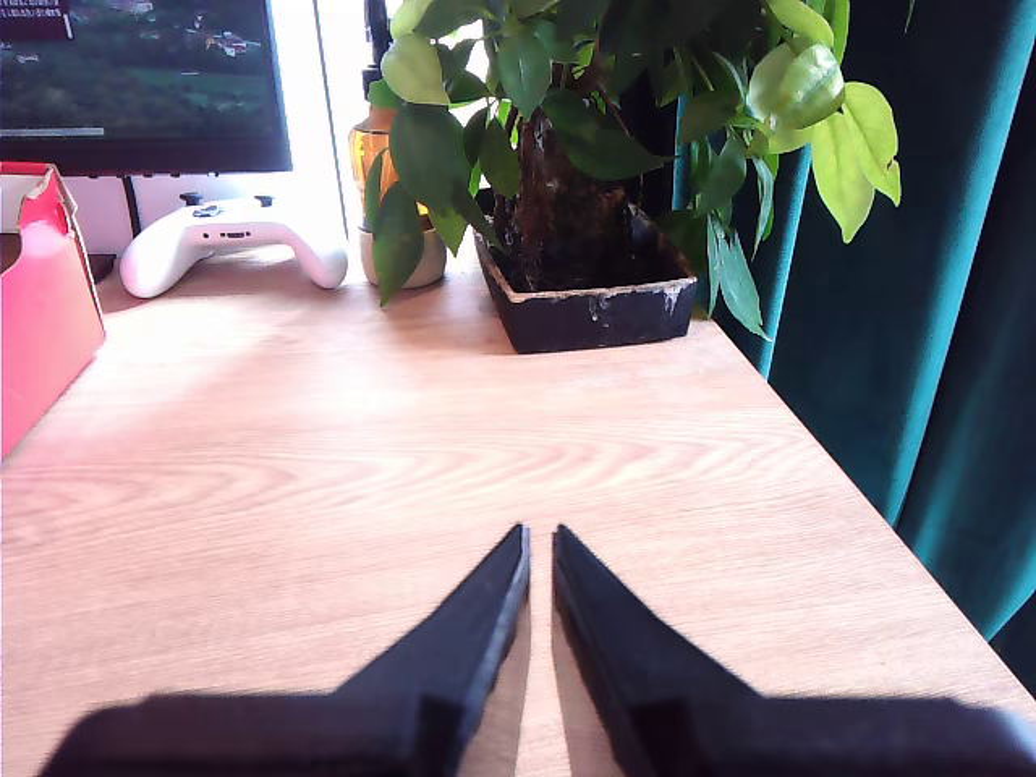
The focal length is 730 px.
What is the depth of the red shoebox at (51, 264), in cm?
39.6
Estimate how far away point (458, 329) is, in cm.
48.8
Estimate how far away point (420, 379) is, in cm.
43.2
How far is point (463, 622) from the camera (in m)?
0.094
